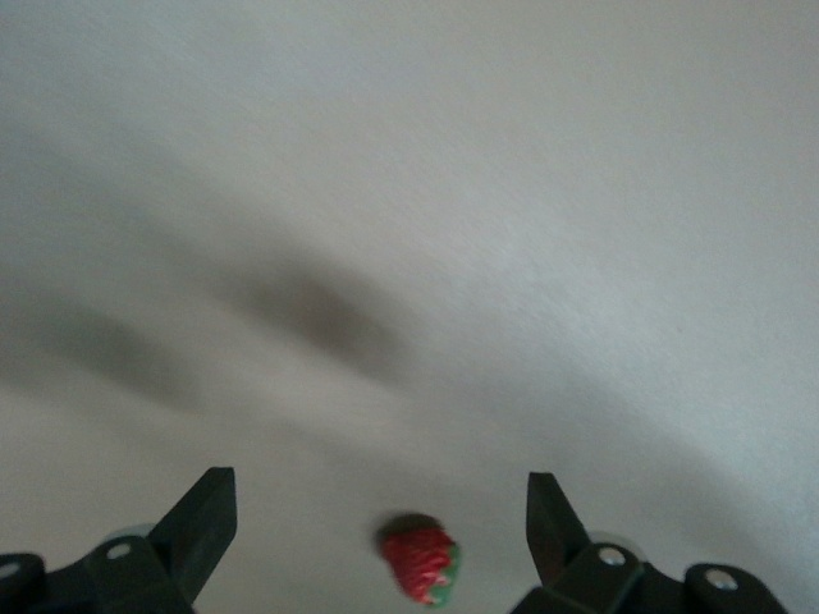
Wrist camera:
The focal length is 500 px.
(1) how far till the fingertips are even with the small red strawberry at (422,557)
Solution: 4.5 cm
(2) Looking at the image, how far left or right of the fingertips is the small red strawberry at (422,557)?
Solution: 1.4 cm right
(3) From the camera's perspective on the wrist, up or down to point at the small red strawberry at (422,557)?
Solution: down
